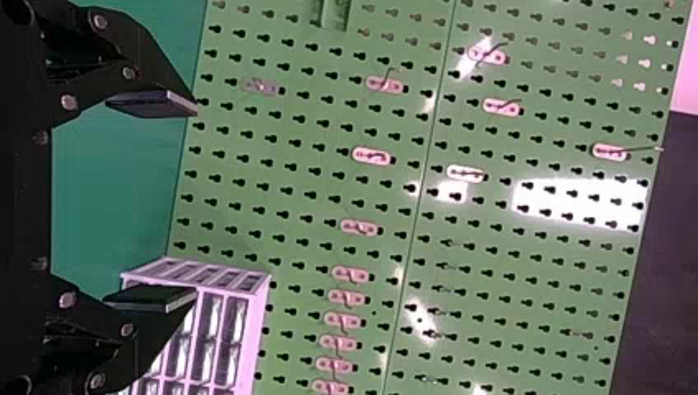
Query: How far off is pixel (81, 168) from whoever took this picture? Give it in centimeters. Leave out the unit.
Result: 45.3
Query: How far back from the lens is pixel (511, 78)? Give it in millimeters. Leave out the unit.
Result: 739
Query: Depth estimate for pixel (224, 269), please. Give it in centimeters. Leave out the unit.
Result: 71.4
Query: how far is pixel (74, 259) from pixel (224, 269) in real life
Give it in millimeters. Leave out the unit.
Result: 278
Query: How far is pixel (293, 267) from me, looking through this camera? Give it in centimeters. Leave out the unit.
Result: 74.2
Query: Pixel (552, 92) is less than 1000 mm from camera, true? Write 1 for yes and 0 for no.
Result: 1
